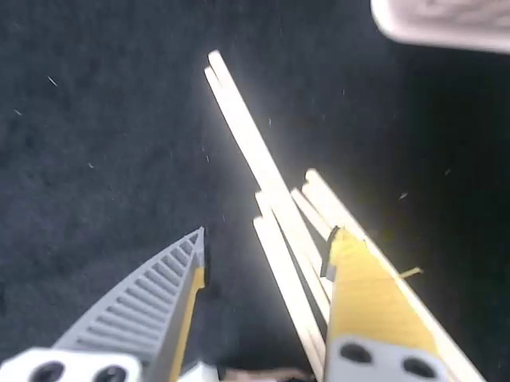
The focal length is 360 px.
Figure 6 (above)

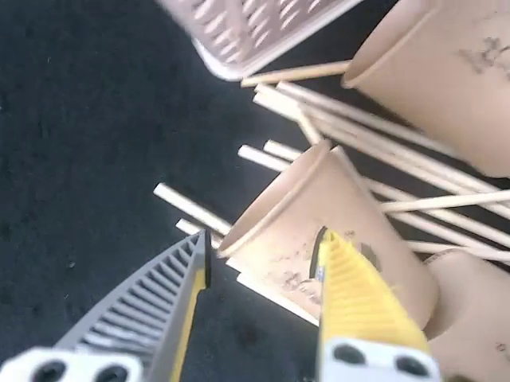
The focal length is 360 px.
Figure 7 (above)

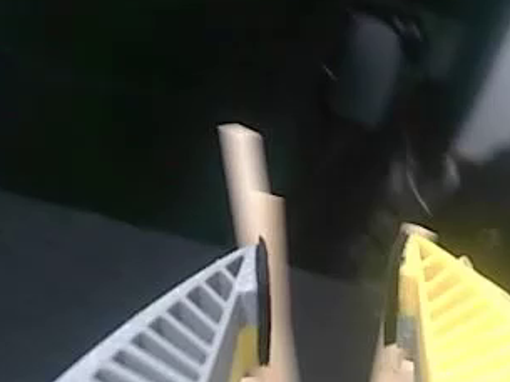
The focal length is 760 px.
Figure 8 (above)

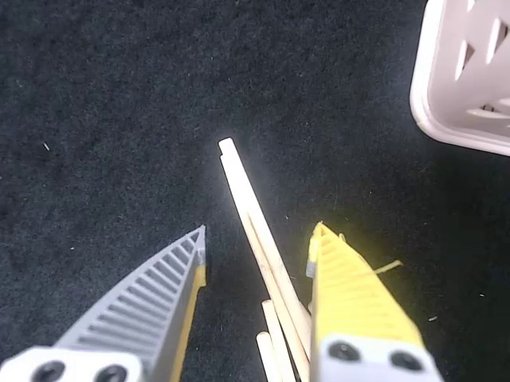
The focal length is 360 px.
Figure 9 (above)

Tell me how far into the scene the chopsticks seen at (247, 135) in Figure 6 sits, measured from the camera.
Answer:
17.9 cm
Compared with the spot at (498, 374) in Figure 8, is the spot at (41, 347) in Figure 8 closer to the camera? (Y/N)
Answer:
N
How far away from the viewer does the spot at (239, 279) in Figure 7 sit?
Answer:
22.9 cm
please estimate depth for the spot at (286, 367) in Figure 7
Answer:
22.7 cm
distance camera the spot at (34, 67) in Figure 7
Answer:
24.6 cm
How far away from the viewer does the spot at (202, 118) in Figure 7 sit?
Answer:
22.6 cm
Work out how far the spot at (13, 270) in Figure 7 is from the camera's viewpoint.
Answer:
25.9 cm
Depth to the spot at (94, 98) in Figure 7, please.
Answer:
23.9 cm
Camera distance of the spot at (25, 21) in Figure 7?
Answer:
24.5 cm
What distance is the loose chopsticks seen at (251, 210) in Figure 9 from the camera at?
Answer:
15.6 cm
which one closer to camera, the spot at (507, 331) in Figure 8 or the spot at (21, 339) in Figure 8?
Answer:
the spot at (507, 331) in Figure 8
